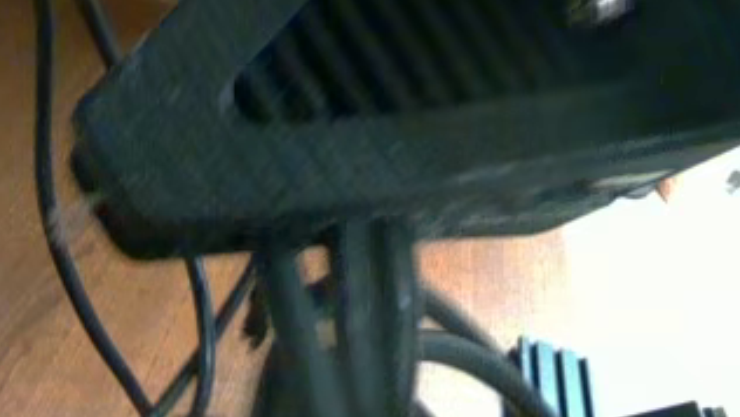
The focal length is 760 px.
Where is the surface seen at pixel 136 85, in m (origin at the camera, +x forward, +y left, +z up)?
(0.080, 0.024, 0.013)

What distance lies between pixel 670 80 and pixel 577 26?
1.3 centimetres

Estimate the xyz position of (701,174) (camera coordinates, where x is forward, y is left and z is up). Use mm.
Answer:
(2619, -1157, 119)

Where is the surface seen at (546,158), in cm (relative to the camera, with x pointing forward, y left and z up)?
(8.9, -2.1, 0.6)

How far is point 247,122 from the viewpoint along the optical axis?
0.082 m

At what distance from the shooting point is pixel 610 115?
9.0 cm

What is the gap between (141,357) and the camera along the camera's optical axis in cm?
49.1

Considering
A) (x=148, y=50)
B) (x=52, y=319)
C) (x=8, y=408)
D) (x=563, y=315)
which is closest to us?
(x=148, y=50)

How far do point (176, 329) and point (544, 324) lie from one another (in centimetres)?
29.5

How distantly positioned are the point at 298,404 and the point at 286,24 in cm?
4.3

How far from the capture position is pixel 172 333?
0.512m

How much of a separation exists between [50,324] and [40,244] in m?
0.072

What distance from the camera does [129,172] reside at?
77 millimetres

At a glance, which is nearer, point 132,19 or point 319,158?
point 319,158

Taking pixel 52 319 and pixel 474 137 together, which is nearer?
pixel 474 137

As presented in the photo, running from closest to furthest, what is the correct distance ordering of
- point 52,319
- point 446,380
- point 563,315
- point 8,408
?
1. point 8,408
2. point 52,319
3. point 446,380
4. point 563,315

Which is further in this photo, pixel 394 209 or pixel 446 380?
pixel 446 380

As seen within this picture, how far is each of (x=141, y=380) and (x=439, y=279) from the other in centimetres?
25.4

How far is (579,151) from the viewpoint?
8.9 cm

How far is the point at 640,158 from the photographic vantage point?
0.303ft

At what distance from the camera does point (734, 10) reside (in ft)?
0.307

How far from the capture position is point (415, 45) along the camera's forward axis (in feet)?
0.293

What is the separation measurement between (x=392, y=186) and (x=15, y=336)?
459 mm
